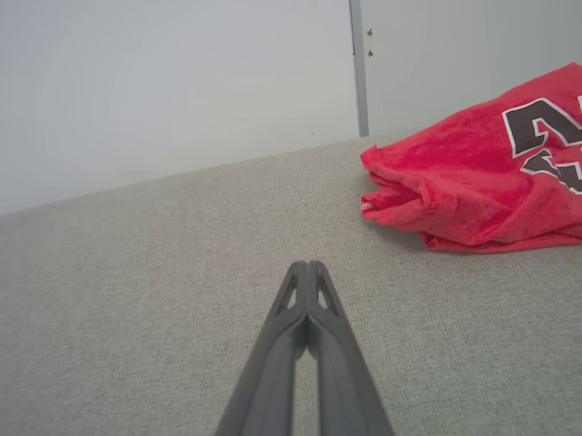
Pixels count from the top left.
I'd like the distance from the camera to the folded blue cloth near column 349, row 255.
I can't see the folded blue cloth here.
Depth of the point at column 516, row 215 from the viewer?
approximately 8.4 inches
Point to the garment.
column 499, row 175
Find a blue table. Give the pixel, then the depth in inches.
I don't see the blue table anywhere in the frame.
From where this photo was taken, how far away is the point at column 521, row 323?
approximately 7.1 inches
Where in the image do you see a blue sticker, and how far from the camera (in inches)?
I can't spot any blue sticker.
